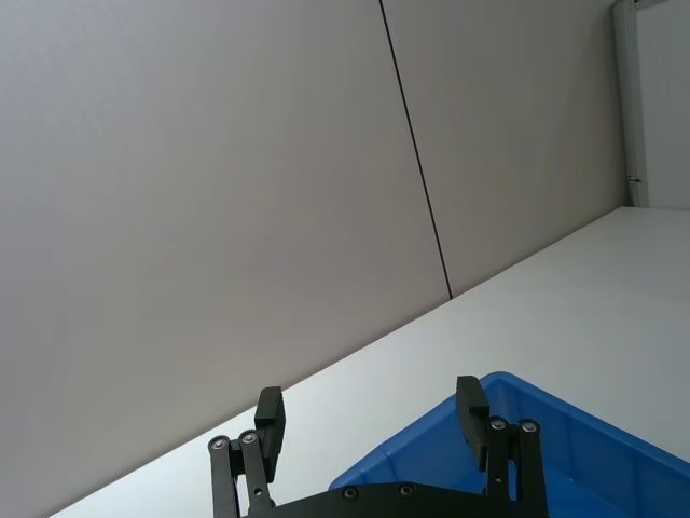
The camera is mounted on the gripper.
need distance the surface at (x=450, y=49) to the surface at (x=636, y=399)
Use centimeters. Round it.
47 centimeters
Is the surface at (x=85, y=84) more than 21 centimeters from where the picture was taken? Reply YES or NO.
YES
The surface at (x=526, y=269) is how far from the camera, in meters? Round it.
0.66 meters
